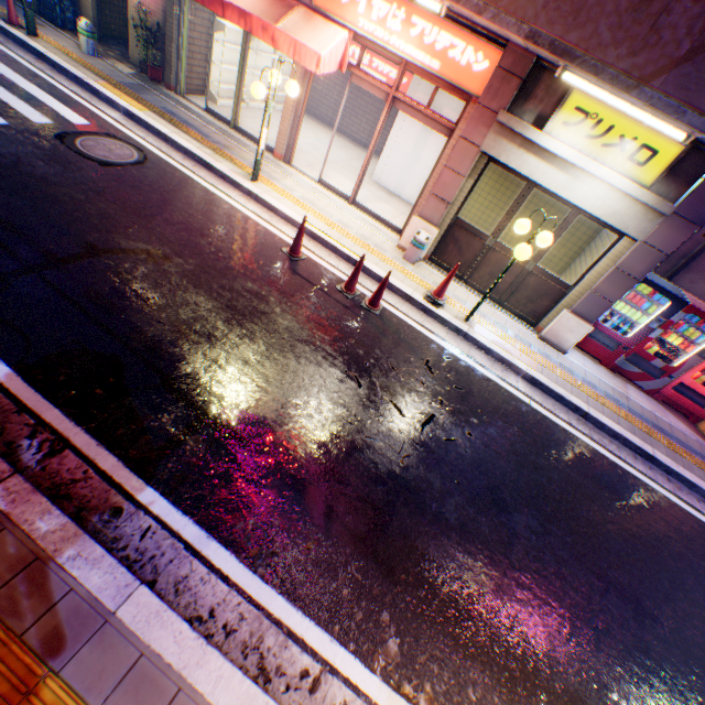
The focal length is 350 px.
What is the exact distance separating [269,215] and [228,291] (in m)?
3.04

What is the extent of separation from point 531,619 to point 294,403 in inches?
142

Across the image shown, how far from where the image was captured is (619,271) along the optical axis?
6.96 meters

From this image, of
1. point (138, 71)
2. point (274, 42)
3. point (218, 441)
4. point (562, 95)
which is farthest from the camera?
point (138, 71)

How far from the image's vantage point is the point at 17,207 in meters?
5.16

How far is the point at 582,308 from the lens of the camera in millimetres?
7582

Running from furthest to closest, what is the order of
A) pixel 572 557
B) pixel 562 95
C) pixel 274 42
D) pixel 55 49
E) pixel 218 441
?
pixel 55 49
pixel 274 42
pixel 562 95
pixel 572 557
pixel 218 441

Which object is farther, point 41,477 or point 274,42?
point 274,42

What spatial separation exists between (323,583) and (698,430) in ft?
31.1

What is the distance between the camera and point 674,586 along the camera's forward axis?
16.2 feet

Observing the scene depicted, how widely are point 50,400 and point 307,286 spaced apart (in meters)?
4.11

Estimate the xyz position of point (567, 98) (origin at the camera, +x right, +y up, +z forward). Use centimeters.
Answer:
(374, 441, 612)

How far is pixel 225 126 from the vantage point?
10102 mm

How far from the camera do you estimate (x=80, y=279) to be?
470 cm

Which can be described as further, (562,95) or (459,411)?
(562,95)

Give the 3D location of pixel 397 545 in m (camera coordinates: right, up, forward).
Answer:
(0.49, -2.11, 3.84)

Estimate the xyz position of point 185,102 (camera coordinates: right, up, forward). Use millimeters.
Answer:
(-4816, 7200, 10172)

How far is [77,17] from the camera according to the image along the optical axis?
10633mm

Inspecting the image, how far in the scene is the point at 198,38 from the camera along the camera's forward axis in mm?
9867

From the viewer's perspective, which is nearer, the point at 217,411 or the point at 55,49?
the point at 217,411

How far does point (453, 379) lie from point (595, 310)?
3.82 metres

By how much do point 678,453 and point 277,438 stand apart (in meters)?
7.99

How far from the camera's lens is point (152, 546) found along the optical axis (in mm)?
3021
